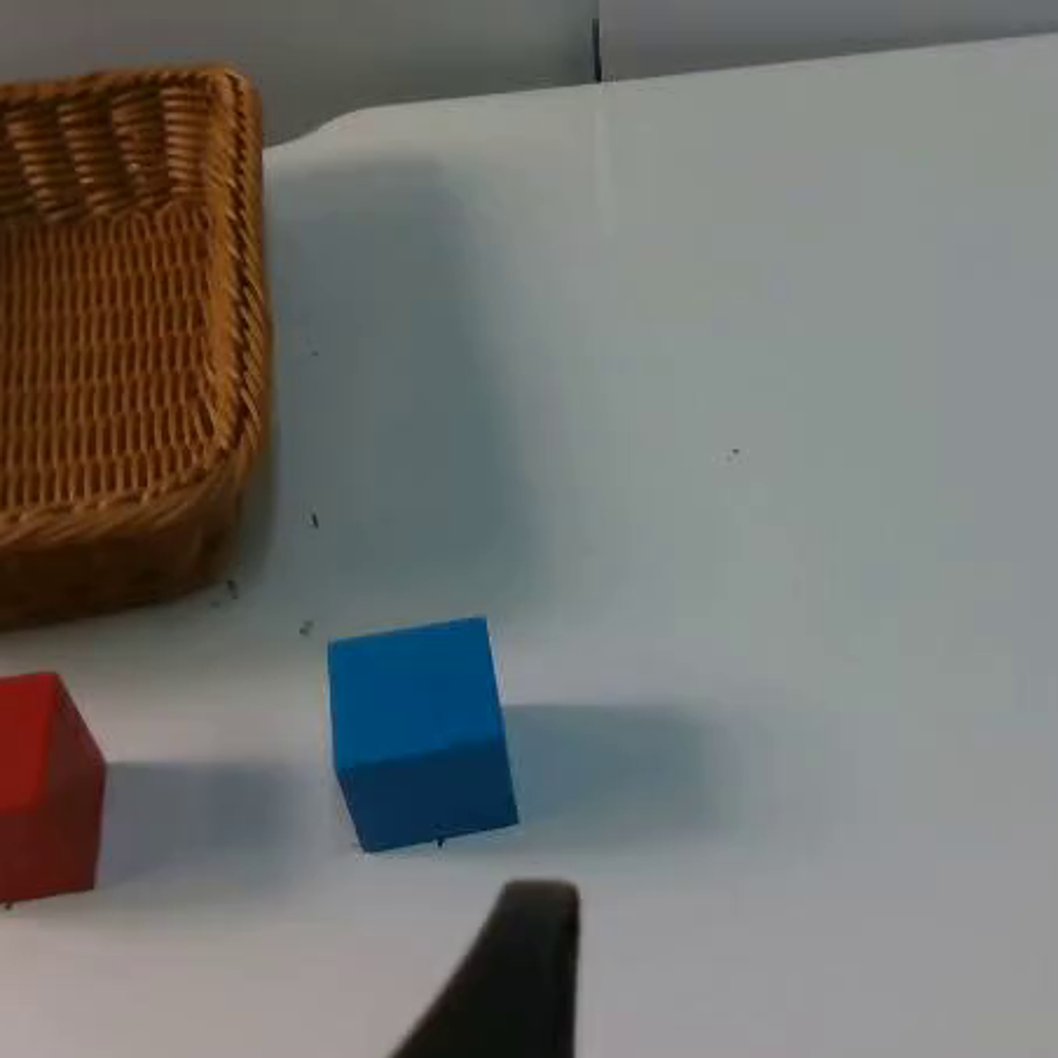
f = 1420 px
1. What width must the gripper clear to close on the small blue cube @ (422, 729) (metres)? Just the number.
0.050
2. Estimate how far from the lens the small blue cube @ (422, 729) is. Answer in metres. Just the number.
0.421
